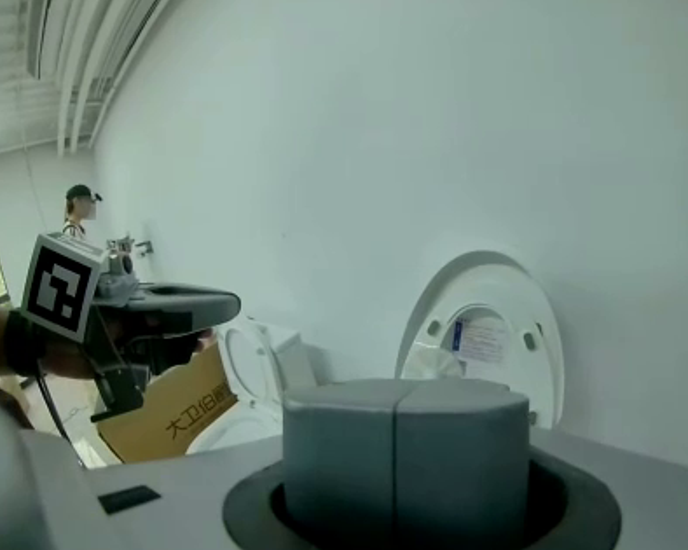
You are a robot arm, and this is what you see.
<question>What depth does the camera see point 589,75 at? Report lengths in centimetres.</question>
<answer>In this image, the depth of point 589,75 is roughly 32.7 centimetres.</answer>
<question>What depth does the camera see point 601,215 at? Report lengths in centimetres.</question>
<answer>In this image, the depth of point 601,215 is roughly 39.4 centimetres.</answer>
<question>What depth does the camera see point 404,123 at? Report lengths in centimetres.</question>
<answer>In this image, the depth of point 404,123 is roughly 62.8 centimetres.</answer>
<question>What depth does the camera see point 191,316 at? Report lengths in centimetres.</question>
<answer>In this image, the depth of point 191,316 is roughly 23.3 centimetres.</answer>
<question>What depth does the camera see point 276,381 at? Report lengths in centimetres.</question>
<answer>In this image, the depth of point 276,381 is roughly 92.5 centimetres.</answer>
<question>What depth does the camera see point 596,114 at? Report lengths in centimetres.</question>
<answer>In this image, the depth of point 596,114 is roughly 34.5 centimetres.</answer>
